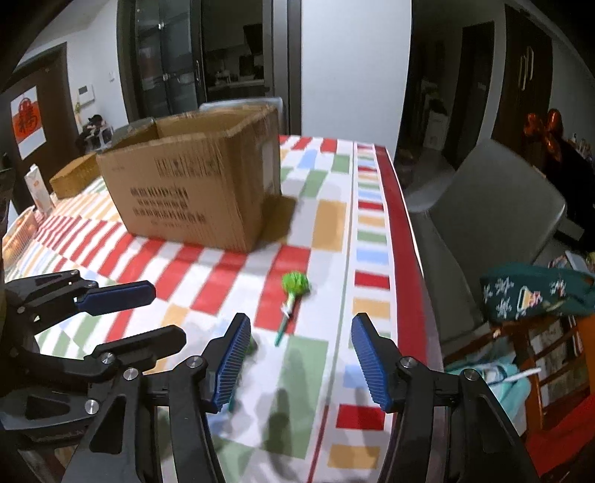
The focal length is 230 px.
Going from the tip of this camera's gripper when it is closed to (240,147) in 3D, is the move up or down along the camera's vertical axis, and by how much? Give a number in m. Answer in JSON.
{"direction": "up", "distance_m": 0.137}

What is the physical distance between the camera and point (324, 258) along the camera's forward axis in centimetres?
27.2

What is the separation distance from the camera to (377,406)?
0.511 feet

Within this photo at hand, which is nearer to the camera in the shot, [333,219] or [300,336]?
[300,336]

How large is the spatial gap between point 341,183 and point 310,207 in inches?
3.91

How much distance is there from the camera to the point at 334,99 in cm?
108.3

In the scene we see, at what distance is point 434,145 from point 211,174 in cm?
356.4

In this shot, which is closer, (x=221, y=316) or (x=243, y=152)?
(x=243, y=152)

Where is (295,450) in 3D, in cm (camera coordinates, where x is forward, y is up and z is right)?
(13.2, -15.3, -0.4)

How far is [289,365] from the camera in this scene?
0.185 meters

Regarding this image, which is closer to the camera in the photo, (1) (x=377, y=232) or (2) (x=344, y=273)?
(2) (x=344, y=273)

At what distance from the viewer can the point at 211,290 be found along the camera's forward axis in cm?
24.0

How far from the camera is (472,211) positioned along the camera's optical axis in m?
0.498

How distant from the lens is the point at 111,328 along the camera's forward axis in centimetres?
19.5

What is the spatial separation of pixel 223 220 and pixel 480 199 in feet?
2.048

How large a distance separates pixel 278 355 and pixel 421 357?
0.444ft

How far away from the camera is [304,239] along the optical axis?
0.971 ft

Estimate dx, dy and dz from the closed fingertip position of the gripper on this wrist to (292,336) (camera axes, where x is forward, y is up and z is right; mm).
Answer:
(76, -38, -8)

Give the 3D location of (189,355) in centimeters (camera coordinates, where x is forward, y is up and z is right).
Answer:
(18.7, -9.5, -10.6)

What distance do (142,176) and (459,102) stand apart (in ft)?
11.449

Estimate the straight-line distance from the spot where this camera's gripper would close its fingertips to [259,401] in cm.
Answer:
9.8

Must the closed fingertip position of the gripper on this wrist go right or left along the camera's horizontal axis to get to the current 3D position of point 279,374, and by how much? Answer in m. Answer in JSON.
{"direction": "left", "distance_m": 0.020}

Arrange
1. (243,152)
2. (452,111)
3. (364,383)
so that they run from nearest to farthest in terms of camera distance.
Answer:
(364,383) → (243,152) → (452,111)

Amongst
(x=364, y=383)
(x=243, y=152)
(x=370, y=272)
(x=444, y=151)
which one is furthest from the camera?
(x=444, y=151)

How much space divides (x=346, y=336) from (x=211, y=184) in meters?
0.195

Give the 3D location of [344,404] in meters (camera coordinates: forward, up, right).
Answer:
(0.159, -0.124, 0.037)

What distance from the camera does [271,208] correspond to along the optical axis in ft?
1.056
